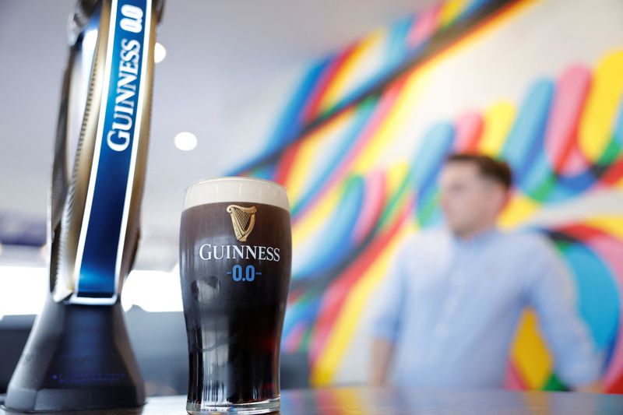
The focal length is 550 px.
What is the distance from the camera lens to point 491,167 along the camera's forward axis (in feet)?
9.17

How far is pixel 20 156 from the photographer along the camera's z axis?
14.5ft

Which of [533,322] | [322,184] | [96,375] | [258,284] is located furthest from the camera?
[322,184]

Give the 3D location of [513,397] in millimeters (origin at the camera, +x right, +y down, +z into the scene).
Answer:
(222, 209, 603)

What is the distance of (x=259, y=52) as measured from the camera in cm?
398

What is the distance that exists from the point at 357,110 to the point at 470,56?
0.86 metres

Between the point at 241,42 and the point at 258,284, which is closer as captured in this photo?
the point at 258,284

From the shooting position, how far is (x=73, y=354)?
645 millimetres

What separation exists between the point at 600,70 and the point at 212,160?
3014mm

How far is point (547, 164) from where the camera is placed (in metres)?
2.55

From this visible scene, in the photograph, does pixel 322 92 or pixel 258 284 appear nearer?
pixel 258 284

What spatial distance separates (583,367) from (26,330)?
221 cm

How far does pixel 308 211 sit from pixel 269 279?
3283 mm

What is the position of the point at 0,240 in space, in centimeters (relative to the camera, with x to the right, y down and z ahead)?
(-277, 29, 488)

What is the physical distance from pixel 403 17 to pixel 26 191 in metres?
3.31

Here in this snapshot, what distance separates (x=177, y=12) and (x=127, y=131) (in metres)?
3.04

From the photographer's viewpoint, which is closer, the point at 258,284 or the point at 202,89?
the point at 258,284

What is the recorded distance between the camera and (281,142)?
4164mm

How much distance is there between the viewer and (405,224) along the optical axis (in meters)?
3.15

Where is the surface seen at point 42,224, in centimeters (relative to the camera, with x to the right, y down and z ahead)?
(-234, 15, 477)

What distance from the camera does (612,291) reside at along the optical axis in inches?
89.7

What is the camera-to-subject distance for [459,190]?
2.90m

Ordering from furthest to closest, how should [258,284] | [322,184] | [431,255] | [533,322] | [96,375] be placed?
[322,184]
[431,255]
[533,322]
[96,375]
[258,284]
